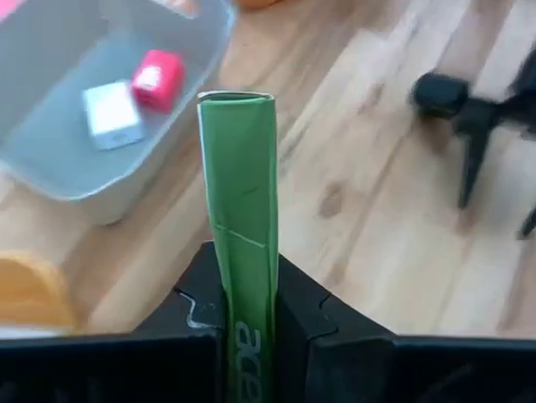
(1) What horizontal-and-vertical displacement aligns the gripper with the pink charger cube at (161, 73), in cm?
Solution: left by 5.8 centimetres, then up by 5.3 centimetres
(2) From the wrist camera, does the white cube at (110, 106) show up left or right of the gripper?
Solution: left
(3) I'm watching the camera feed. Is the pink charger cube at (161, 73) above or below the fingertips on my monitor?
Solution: above
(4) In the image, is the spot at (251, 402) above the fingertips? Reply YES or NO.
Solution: NO
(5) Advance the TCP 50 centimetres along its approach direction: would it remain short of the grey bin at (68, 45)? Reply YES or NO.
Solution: NO
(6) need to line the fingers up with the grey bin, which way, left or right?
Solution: left
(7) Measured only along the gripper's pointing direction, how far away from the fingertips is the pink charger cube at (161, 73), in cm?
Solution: about 22.8 centimetres
